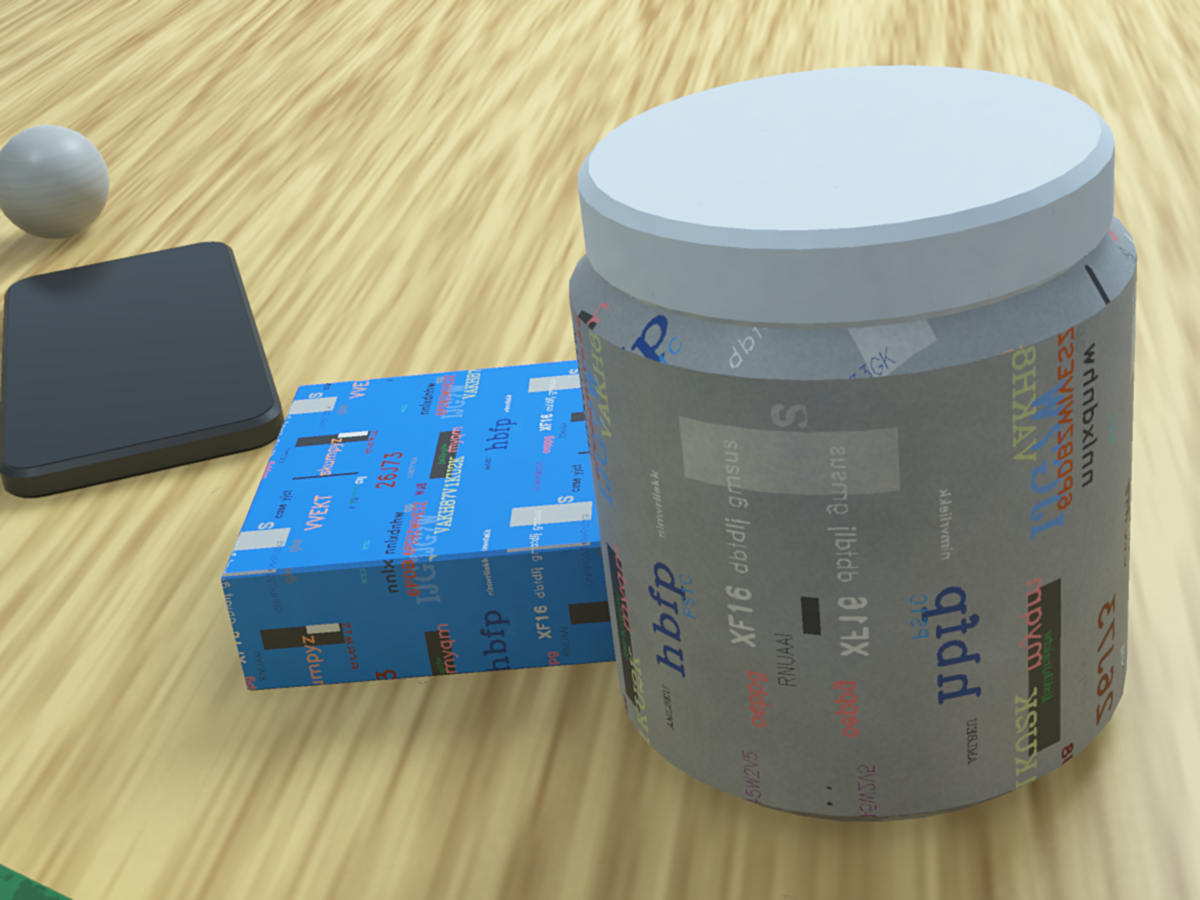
Depth check: which is nearer the camera, the box @ x=423, y=532 or the phone @ x=131, y=371?
[A] the phone
[B] the box
-> B
Estimate the distance from the camera to the ball @ x=52, y=181.
[A] 36.3 centimetres
[B] 57.8 centimetres
-> B
Which is the closer of the two, the jar @ x=862, y=432 or the point at x=136, y=438?
[A] the point at x=136, y=438
[B] the jar @ x=862, y=432
-> B
Is the point at x=710, y=608 at a shallower depth than the point at x=96, y=274?
[A] No
[B] Yes
-> B
Is the point at x=1009, y=800 located more distant from the camera compared to the point at x=525, y=494?
[A] Yes
[B] No
-> B
